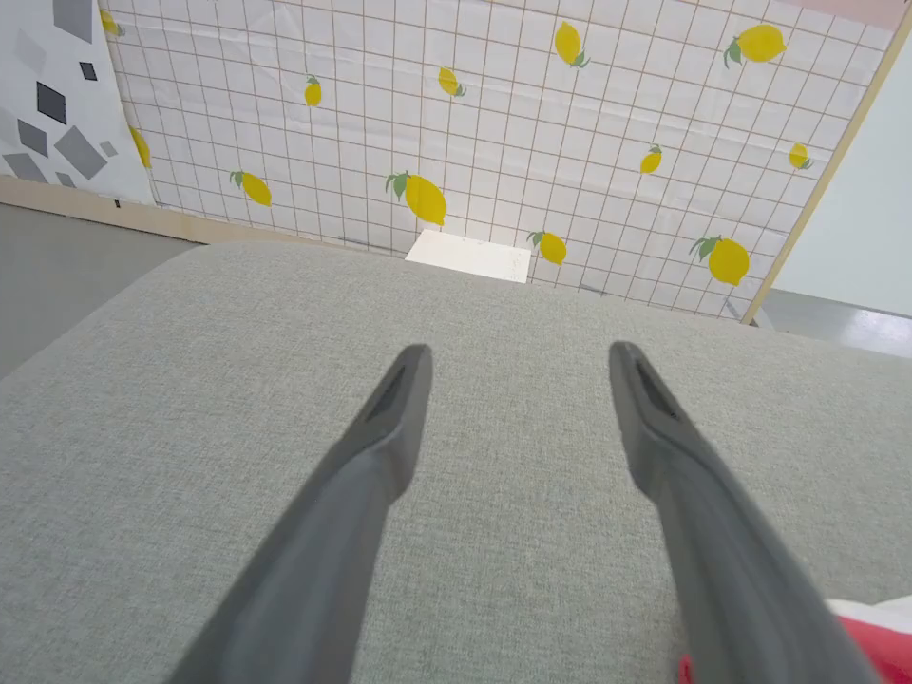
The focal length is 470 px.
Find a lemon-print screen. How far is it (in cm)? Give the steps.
Position in the image: (467, 124)
Opposite edges: (153, 161), (839, 161)
Size in the image = 839 − 153 = 686 px
True size ≈ 123.4 cm
Depth = focal length × true size ÷ size in the image = 470 × 123.4 ÷ 686 = 84.5 cm
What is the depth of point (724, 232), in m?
0.836
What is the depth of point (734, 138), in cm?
74.5
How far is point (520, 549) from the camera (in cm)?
20.9
